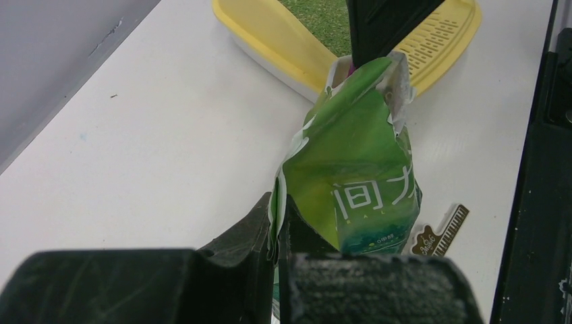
sideways offset of the litter box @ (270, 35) from fingertips: Left by 2.4 centimeters.
the green bag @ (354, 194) offset left or right of the fingertips: Right by 4.8 centimeters.
fingertips to the litter box along approach axis: 29.6 centimeters.
forward gap from the fingertips along the tool axis to the green bag: 2.8 centimeters.
